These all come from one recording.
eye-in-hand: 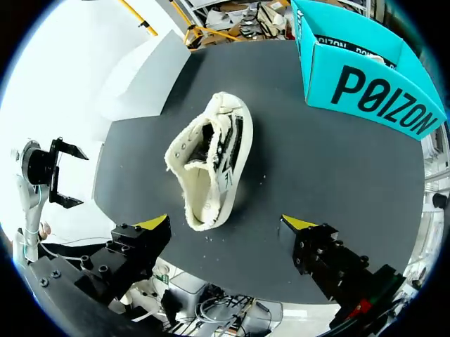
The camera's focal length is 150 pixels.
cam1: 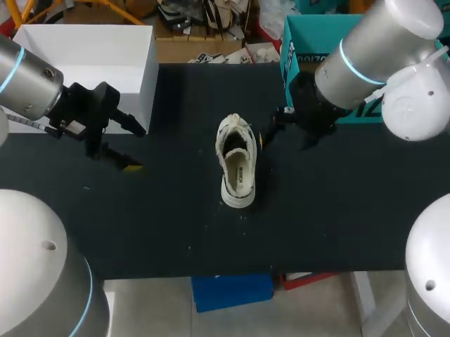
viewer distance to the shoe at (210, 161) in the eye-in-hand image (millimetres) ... 186
